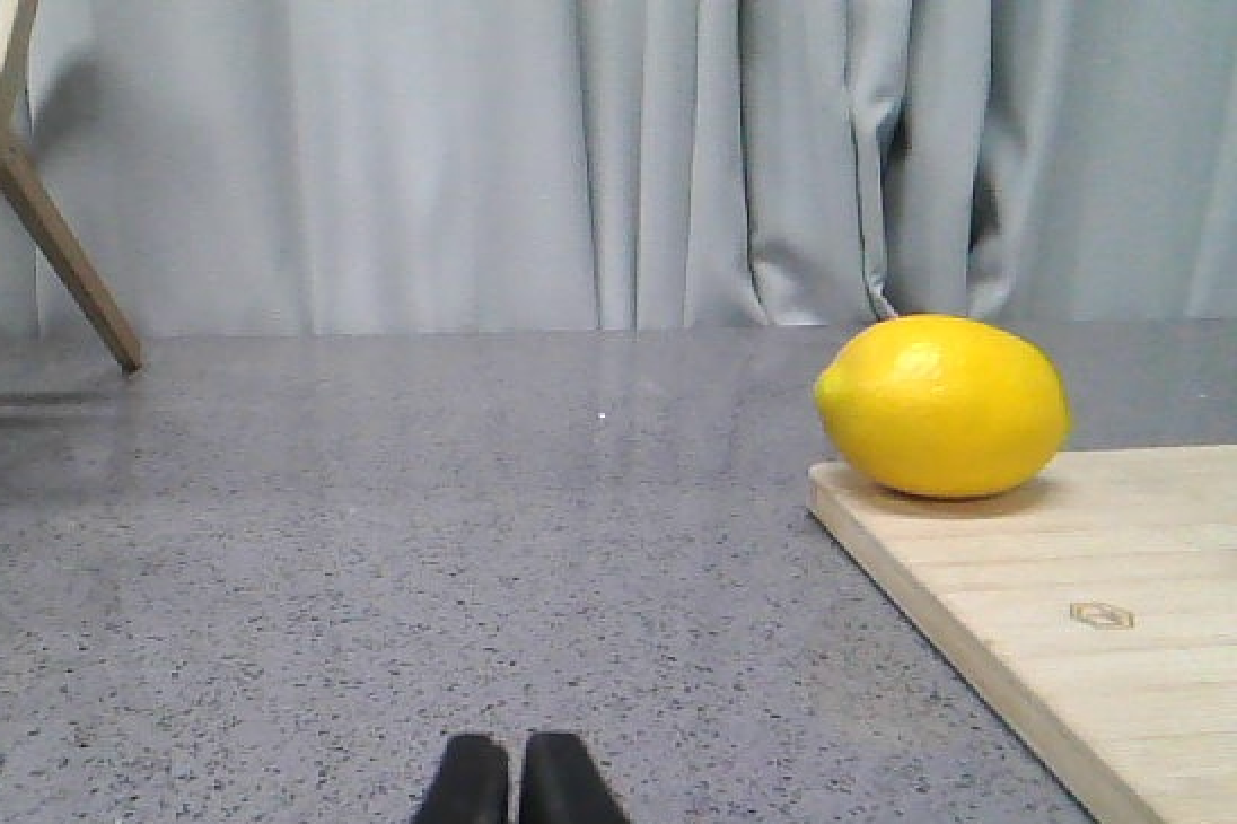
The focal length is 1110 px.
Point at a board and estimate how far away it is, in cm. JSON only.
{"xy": [1073, 592], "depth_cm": 33.5}
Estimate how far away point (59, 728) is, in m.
0.306
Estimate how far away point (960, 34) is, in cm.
68.1
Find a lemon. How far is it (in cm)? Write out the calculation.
Position in the image: (937, 405)
Edges: (941, 317), (941, 495)
Span in pixels = 495 - 317 = 178 px
Real span ~ 6.1 cm
Distance from the camera = focal length * real span / span in pixels = 1110 * 6.1 / 178 = 38.0 cm
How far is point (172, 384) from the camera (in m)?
0.636
